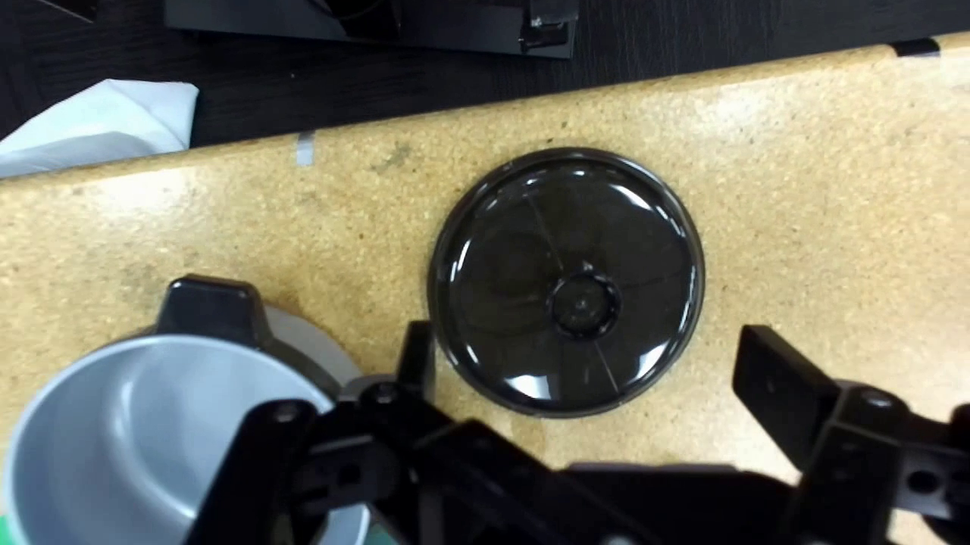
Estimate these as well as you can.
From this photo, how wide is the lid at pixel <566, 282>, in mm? 122 mm
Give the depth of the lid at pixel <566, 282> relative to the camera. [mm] 244 mm
